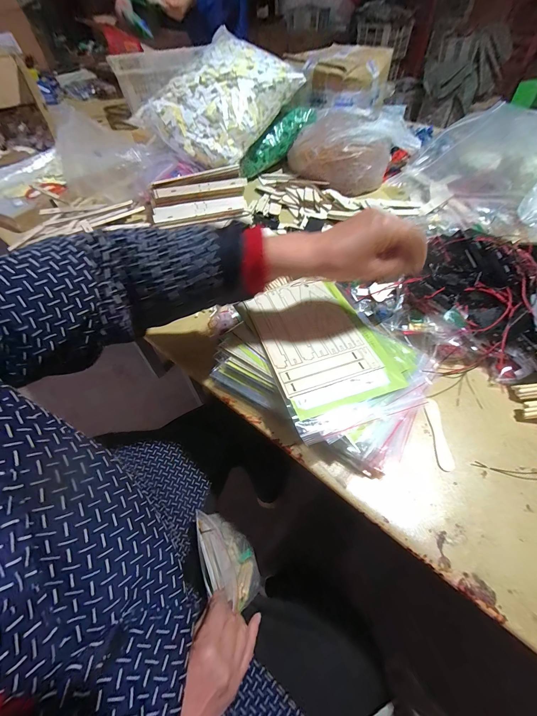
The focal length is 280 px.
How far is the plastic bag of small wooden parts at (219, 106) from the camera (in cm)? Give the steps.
Edge pixels: (265, 51), (179, 155)
Actual span ≈ 32.0 cm
Span in pixels = sqrt((265 - 179)^2 + (155 - 51)^2) = 135 px
Distance = focal length * actual span / span in pixels = 280 * 32.0 / 135 = 66.4 cm
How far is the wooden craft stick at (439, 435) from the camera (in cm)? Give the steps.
Edge pixels: (427, 399), (448, 473)
Actual span ≈ 9.7 cm
Span in pixels = sqrt((448 - 427)^2 + (473 - 399)^2) = 77 px
Distance = focal length * actual span / span in pixels = 280 * 9.7 / 77 = 35.3 cm
